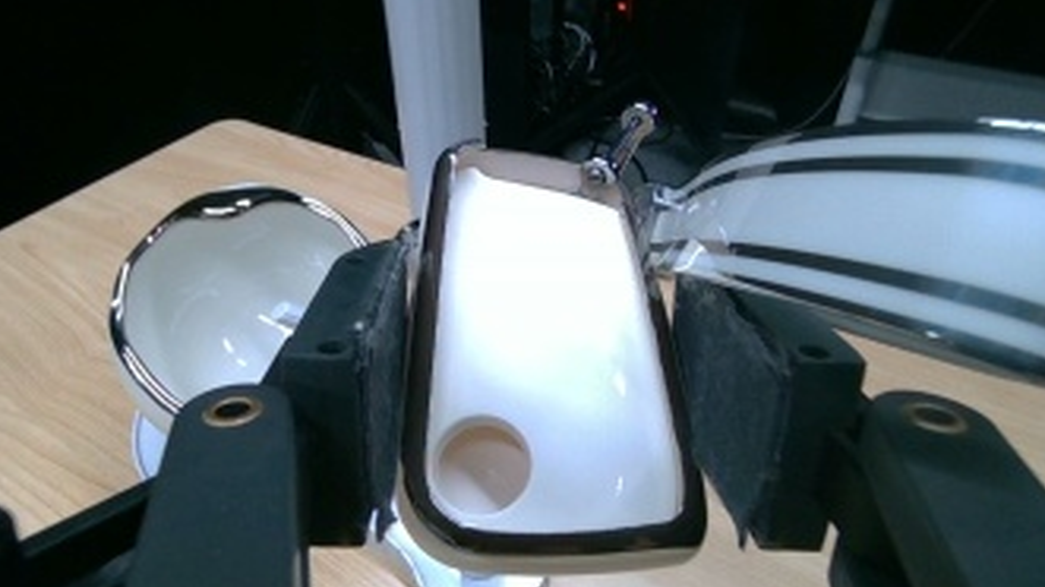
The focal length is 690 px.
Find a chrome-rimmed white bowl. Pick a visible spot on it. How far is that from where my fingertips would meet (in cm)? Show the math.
Where the fingertips would meet: at (539, 314), depth ≈ 11.2 cm
Chrome-rimmed white bowl: at (219, 282), depth ≈ 35.8 cm
Ahead = object depth − fingertip depth = 35.8 − 11.2 = 24.6 cm
Right of the fingertips ≈ -14.7 cm
Down from the fingertips ≈ -0.2 cm
Distance = √(ahead² + right² + down²) = √(24.6² + (-14.7)² + (-0.2)²) = 28.7 cm
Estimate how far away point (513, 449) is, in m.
0.088
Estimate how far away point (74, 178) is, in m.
1.089
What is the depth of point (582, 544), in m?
0.081
